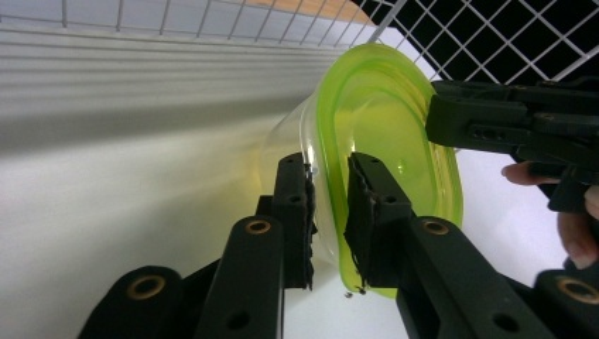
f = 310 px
**Pick the nearer of the spot at pixel (338,288) and the spot at pixel (187,188).**
The spot at pixel (187,188)

**Report the point-to-point distance between the spot at pixel (408,298) and the spot at pixel (226,177).**
Approx. 11.5 centimeters

**What's the depth to the spot at pixel (359,177)?**
Approx. 9.0 centimeters

**Which is further into the scene, the spot at pixel (33,54) or the spot at pixel (408,298)?**
The spot at pixel (33,54)

**How far back from the lens is the spot at pixel (269,254)?**
Approx. 6.1 centimeters

**So how far away from us is the spot at pixel (226,177) in this picture?**
Approx. 16.2 centimeters

